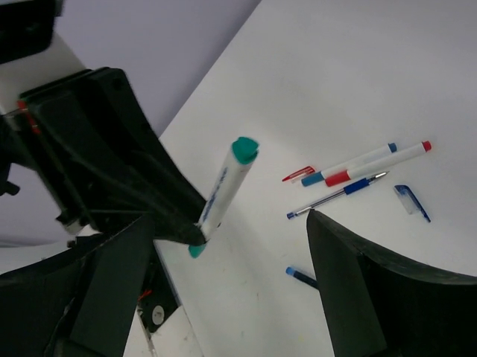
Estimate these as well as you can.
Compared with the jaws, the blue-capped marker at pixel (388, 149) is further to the right in the image.
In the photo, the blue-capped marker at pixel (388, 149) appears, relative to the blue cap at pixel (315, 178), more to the right.
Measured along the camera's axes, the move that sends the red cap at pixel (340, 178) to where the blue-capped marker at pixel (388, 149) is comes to 5 cm right, 3 cm up and 3 cm back.
